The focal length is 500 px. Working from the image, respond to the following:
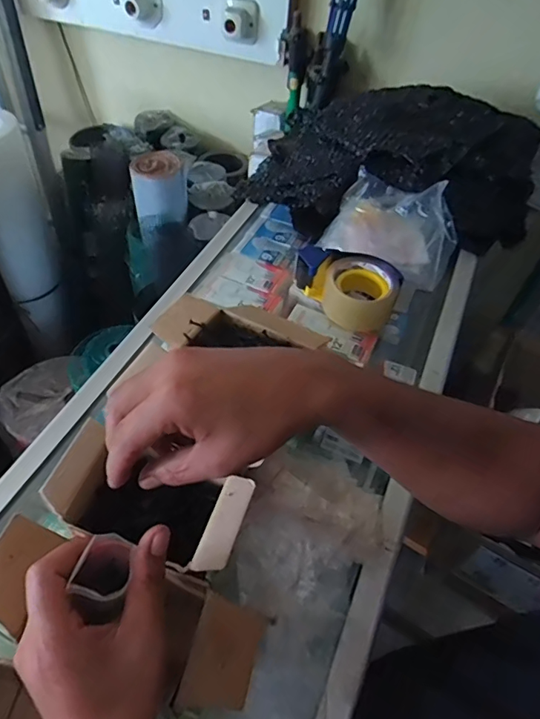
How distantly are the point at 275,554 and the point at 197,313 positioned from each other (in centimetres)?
27.3

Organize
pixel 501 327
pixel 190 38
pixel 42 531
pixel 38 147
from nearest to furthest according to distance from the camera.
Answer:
pixel 42 531
pixel 190 38
pixel 501 327
pixel 38 147

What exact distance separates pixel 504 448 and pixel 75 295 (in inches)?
52.88

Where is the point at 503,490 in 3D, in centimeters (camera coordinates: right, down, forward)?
(16.7, 9.3, 37.5)

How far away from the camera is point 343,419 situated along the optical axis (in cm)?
31.8

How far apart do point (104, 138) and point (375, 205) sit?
0.872 meters

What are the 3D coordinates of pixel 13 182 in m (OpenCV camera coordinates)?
(-0.662, -0.458, 1.225)

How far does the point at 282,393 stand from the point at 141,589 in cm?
14.8

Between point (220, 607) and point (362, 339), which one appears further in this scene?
point (362, 339)

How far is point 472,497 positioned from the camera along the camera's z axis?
0.383m

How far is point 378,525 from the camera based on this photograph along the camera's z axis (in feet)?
1.657

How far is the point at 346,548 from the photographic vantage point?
484 millimetres

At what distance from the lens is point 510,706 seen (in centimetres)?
28.8

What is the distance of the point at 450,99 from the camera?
932 millimetres

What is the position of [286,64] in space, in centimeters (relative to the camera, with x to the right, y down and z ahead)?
(3.7, -68.6, 113.2)

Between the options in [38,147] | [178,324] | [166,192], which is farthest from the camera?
[38,147]

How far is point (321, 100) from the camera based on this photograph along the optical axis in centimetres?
114.7

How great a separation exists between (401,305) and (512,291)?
0.603m

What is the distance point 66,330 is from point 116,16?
2.918 ft

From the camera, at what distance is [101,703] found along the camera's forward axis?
279 mm

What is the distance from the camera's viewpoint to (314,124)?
91.4 cm

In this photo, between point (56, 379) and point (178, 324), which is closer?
point (178, 324)

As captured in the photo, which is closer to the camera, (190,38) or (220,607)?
(220,607)
